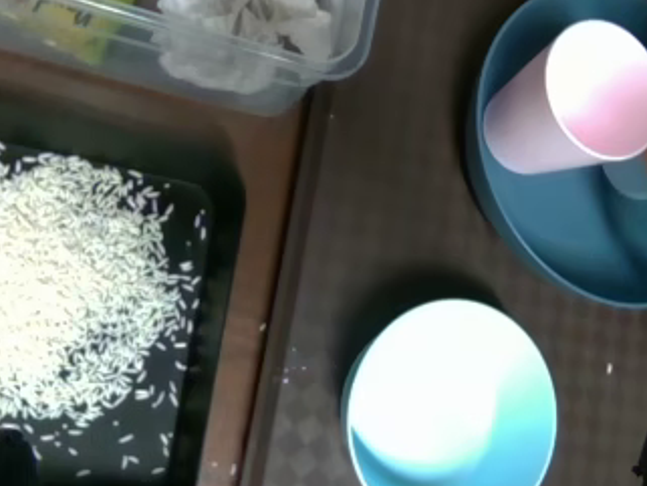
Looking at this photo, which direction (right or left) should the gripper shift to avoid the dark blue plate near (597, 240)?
Left.
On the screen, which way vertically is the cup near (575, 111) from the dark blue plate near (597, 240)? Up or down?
Up.
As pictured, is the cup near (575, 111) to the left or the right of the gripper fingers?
Right.
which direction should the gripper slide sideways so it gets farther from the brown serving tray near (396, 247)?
Left.
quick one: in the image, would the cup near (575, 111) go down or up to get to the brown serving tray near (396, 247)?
Down.
